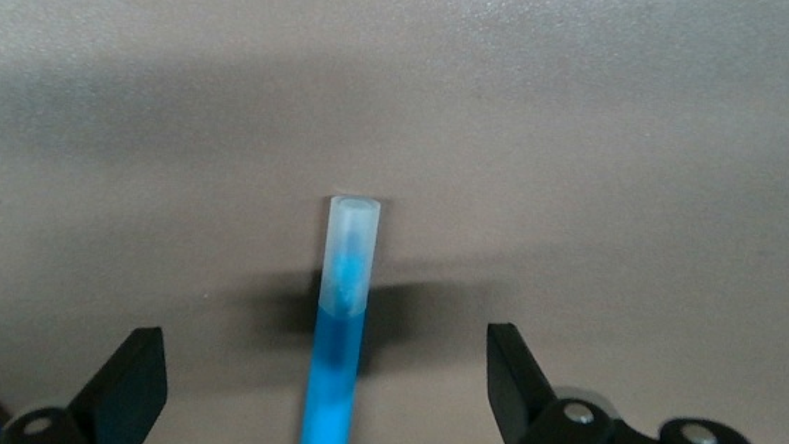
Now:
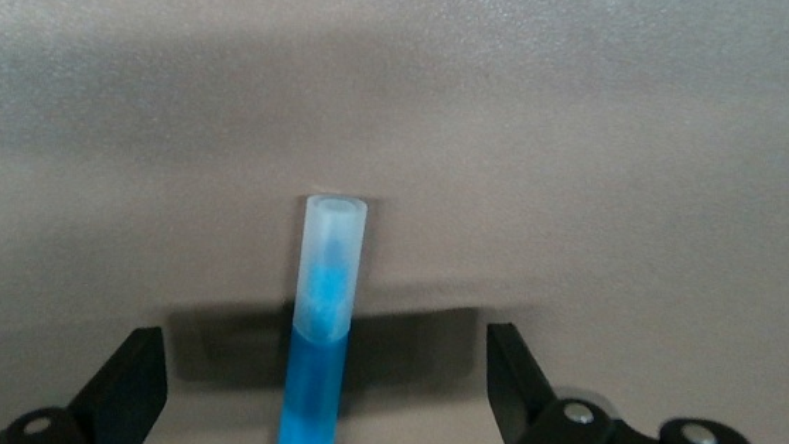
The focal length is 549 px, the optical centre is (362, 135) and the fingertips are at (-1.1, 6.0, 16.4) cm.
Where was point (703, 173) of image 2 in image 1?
[662, 177]
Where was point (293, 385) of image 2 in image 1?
[319, 352]
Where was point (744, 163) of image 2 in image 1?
[697, 168]
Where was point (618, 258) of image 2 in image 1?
[594, 248]
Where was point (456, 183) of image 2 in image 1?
[454, 185]
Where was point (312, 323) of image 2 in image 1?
[335, 301]
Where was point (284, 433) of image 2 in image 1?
[312, 392]
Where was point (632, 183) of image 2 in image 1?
[602, 185]
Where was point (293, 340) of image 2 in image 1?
[319, 314]
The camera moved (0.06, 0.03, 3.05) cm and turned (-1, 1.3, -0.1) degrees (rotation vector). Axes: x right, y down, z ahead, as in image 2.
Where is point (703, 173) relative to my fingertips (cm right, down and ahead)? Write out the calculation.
Match in image 1: (662, 177)
Lens distortion: small
Corrected for the turn = (662, 177) rotated by (1, -1.3, 0.1) degrees = (646, 167)
Parallax in x = 646 - 703 = -57 px
Pixels from centre = 646 - 362 = 284 px
Depth = (focal length · move right - pixels from centre · move ahead) / parallax = (549 · 0.06 - 284 · 3.05) / (-57) = (32.94 - 866.2) / (-57) = -833.26 / (-57) = 14.6 cm
Right of the camera = (x - centre x) · depth / focal length = (703 - 362) · 14.6 / 549 = 9.1 cm
Down from the camera = (y - centre y) · depth / focal length = (173 - 135) · 14.6 / 549 = 1.0 cm
Offset = (right, down, depth) - fingertips = (9.1, 1.0, 14.6) - (-1.1, 6.0, 16.4) = (10.2, -5.0, -1.8) cm
Would closing now pinch that exact spot? no
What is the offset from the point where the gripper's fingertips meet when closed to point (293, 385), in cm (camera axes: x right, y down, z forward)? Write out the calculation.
Match in image 1: (319, 352)
Lens distortion: small
Corrected for the turn = (319, 352) rotated by (1, -1.3, 0.1) degrees = (306, 341)
Parallax in y = 341 - 385 = -44 px
Pixels from centre = 341 - 135 = 206 px
Depth = (focal length · move down - pixels from centre · move ahead) / parallax = (549 · 0.03 - 206 · 3.05) / (-44) = (16.47 - 628.3) / (-44) = -611.83 / (-44) = 13.9 cm
Right of the camera = (x - centre x) · depth / focal length = (293 - 362) · 13.9 / 549 = -1.7 cm
Down from the camera = (y - centre y) · depth / focal length = (385 - 135) · 13.9 / 549 = 6.3 cm
Offset = (right, down, depth) - fingertips = (-1.7, 6.3, 13.9) - (-1.1, 6.0, 16.4) = (-0.6, 0.3, -2.5) cm
Would closing now pinch that exact spot? maybe
